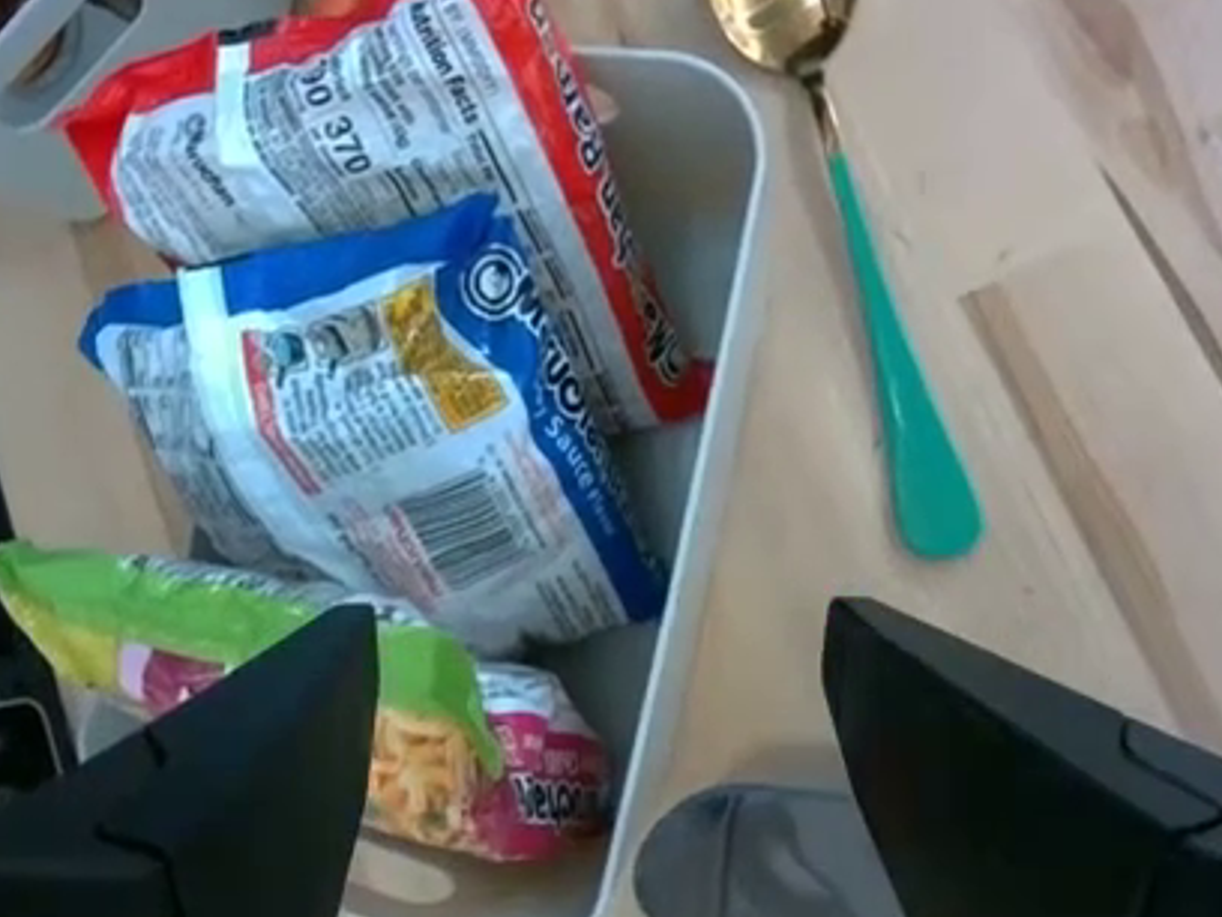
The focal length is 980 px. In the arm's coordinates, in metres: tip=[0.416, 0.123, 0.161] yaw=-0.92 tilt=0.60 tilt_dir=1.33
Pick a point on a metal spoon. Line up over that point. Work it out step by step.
Metal spoon: at (786, 16)
Spot straight below the gripper: (819, 613)
Error right in the image ≈ -0.002 m
Error up in the image ≈ 0.160 m
Image right, in the arm's axes = (cos(yaw), sin(yaw)) = (cos(-0.92), sin(-0.92)) = (0.606, -0.796)
Image up, in the arm's axes = (-sin(yaw), cos(yaw)) = (0.796, 0.606)
Move = error right · image right + error up · image up = -0.002 · (0.606, -0.796) + 0.160 · (0.796, 0.606) = (0.126, 0.099) m
Target = tip + move = (0.416, 0.123) + (0.126, 0.099) = (0.542, 0.222) m
Length of the move = √(0.126² + 0.099²) = 0.160 m
Lined up to begin with (within 0.02 m)? 0.160 ≥ 0.02, so no
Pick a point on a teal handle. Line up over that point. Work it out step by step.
Teal handle: at (938, 510)
Spot straight below the gripper: (819, 613)
Error right in the image ≈ 0.031 m
Error up in the image ≈ 0.027 m
Image right, in the arm's axes = (cos(yaw), sin(yaw)) = (cos(-0.92), sin(-0.92)) = (0.606, -0.796)
Image up, in the arm's axes = (-sin(yaw), cos(yaw)) = (0.796, 0.606)
Move = error right · image right + error up · image up = 0.031 · (0.606, -0.796) + 0.027 · (0.796, 0.606) = (0.040, -0.008) m
Target = tip + move = (0.416, 0.123) + (0.040, -0.008) = (0.456, 0.115) m
Length of the move = √(0.040² + (-0.008)²) = 0.041 m
Lined up to begin with (within 0.02 m)? 0.041 ≥ 0.02, so no
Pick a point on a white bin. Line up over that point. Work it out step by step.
White bin: at (507, 915)
Spot straight below the gripper: (819, 613)
Error right in the image ≈ -0.058 m
Error up in the image ≈ -0.063 m
Image right, in the arm's axes = (cos(yaw), sin(yaw)) = (cos(-0.92), sin(-0.92)) = (0.606, -0.796)
Image up, in the arm's axes = (-sin(yaw), cos(yaw)) = (0.796, 0.606)
Move = error right · image right + error up · image up = -0.058 · (0.606, -0.796) + (-0.063) · (0.796, 0.606) = (-0.085, 0.008) m
Target = tip + move = (0.416, 0.123) + (-0.085, 0.008) = (0.331, 0.131) m
Length of the move = √((-0.085)² + 0.008²) = 0.085 m
Lined up to begin with (within 0.02 m)? 0.085 ≥ 0.02, so no
